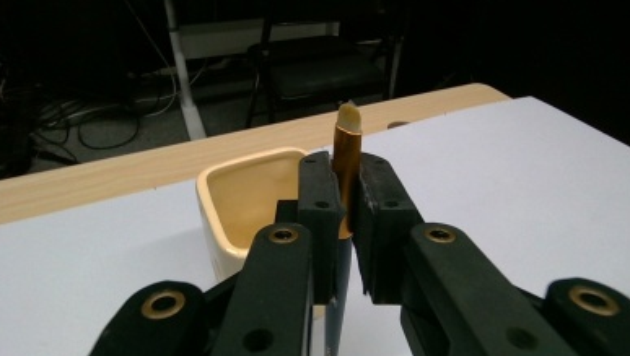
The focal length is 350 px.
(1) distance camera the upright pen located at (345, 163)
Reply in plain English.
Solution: 101 mm, roughly.
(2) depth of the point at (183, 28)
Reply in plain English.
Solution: Depth: 1484 mm.
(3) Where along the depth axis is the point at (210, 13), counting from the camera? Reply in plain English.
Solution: It's 1535 mm away.
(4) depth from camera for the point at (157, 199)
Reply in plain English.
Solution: About 365 mm.
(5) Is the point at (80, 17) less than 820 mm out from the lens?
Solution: nope
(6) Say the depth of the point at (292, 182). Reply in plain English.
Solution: It's about 270 mm away.
